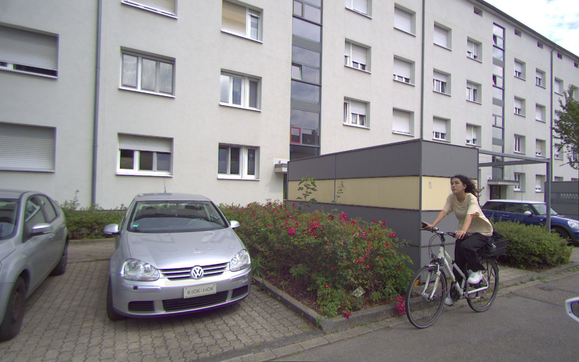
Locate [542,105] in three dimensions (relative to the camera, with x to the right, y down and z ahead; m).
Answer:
(21.27, -6.29, 25.14)

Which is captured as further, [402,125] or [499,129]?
[499,129]

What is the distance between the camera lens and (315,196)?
7293 millimetres

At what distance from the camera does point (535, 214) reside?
10.5m

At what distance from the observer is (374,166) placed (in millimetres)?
5567

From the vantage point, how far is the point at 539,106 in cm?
2520

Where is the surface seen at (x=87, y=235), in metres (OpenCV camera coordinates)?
(-5.57, 1.37, 8.09)

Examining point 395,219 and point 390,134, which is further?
point 390,134

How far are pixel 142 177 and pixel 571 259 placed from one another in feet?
39.6

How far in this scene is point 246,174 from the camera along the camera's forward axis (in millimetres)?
12406

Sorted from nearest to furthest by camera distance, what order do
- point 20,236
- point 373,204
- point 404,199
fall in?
point 20,236, point 404,199, point 373,204

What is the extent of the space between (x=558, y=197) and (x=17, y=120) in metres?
23.6

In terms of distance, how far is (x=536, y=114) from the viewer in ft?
82.4

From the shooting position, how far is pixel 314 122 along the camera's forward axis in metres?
14.2

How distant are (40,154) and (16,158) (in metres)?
0.57

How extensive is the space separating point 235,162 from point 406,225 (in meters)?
8.60

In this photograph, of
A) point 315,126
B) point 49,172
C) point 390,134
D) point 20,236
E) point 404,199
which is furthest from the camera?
point 390,134

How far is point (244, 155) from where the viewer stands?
487 inches

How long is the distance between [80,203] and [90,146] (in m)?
1.76

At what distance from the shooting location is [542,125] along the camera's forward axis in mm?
25123

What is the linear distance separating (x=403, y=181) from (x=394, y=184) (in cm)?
22

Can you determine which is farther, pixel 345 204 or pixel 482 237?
pixel 345 204

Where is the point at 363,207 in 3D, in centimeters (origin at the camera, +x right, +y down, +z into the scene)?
(139, 45, 578)
